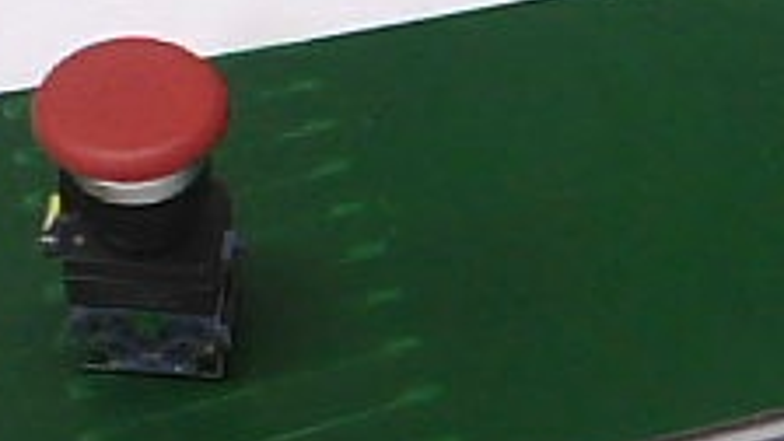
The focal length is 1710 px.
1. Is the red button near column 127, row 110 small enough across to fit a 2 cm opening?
no
